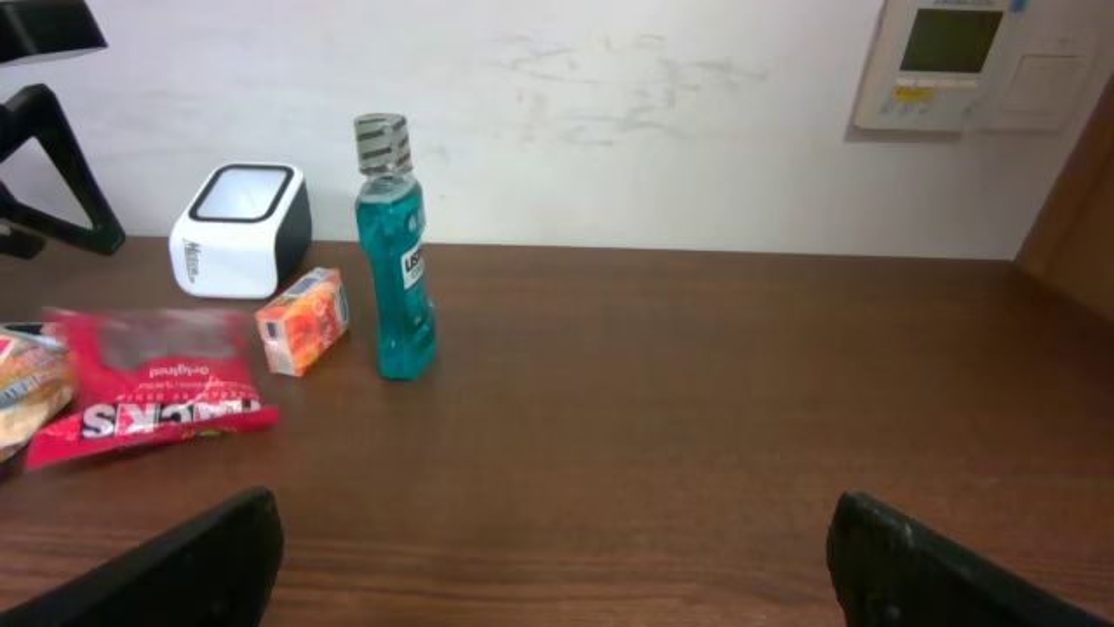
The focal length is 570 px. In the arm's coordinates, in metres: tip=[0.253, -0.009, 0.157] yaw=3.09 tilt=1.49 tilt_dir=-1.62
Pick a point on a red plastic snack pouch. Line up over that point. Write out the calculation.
Red plastic snack pouch: at (161, 364)
Going straight down, the gripper lands: below the image
Error right in the image ≈ -0.240 m
Error up in the image ≈ 0.218 m
Image right, in the arm's axes = (cos(yaw), sin(yaw)) = (cos(3.09), sin(3.09)) = (-0.999, 0.052)
Image up, in the arm's axes = (-sin(yaw), cos(yaw)) = (-0.052, -0.999)
Move = error right · image right + error up · image up = -0.240 · (-0.999, 0.052) + 0.218 · (-0.052, -0.999) = (0.228, -0.230) m
Goal = tip + move = (0.253, -0.009) + (0.228, -0.230) = (0.481, -0.239) m
Distance to move = √(0.228² + (-0.230)²) = 0.324 m
Lined up to begin with (within 0.02 m)? 0.324 ≥ 0.02, so no
